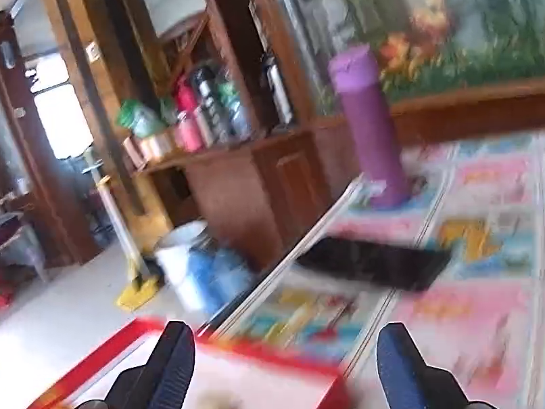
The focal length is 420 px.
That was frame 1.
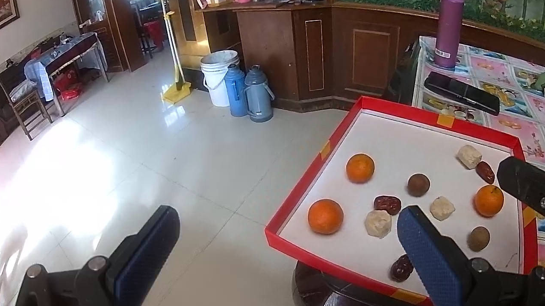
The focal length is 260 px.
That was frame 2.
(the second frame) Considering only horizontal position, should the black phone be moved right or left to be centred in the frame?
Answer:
Left
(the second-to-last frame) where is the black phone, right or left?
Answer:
Right
